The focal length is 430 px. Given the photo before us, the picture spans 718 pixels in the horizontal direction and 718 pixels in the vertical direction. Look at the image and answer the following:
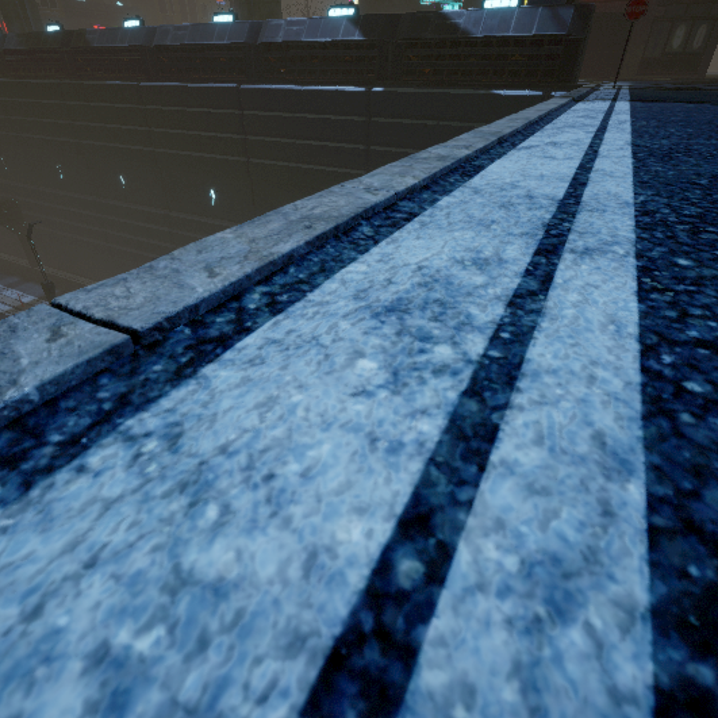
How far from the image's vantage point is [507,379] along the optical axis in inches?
28.9

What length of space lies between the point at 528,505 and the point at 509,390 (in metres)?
0.23

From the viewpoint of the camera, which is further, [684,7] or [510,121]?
[684,7]

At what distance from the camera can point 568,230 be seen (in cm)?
140

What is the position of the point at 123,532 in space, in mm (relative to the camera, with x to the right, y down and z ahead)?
(-269, 197, 489)

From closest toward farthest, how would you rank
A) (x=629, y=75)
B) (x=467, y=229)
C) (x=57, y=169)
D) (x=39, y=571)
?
1. (x=39, y=571)
2. (x=467, y=229)
3. (x=629, y=75)
4. (x=57, y=169)

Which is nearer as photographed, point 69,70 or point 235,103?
point 235,103

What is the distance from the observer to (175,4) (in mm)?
44212

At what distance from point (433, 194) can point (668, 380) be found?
55.1 inches

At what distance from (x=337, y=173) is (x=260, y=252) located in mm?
17869

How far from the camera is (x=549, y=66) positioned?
13111mm

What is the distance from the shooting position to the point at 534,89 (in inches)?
533

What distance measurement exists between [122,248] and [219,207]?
366 inches

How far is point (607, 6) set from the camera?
19690 mm

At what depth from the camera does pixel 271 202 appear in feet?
65.2

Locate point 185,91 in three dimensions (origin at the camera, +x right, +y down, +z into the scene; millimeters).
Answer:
(-7666, -11849, 18744)

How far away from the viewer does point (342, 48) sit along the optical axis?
51.0ft

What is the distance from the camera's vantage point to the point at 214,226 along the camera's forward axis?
22.0 metres

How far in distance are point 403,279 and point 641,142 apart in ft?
9.92

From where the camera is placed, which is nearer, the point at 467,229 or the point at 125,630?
the point at 125,630

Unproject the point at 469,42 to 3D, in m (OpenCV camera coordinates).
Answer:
(3.53, -10.14, 13.80)

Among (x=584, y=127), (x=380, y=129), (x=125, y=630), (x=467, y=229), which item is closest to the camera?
(x=125, y=630)

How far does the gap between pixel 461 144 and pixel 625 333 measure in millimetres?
2370
